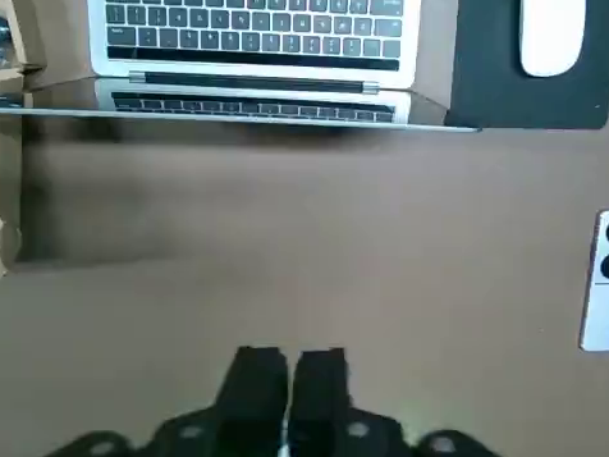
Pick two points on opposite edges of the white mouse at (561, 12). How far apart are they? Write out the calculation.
Physical size ≈ 5.9 cm
Endpoints: (521, 12), (585, 12)
Apparent size = 585 - 521 = 64 px
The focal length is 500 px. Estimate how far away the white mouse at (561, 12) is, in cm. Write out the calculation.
Depth = focal length · physical size / apparent size = 500 · 5.9 / 64 = 46.1 cm
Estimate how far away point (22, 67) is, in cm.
43.5
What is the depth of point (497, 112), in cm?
49.5
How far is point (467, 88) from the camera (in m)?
0.49
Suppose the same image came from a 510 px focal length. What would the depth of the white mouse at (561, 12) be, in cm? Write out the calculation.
Depth = focal length · physical size / apparent size = 510 · 5.9 / 64 = 47.0 cm
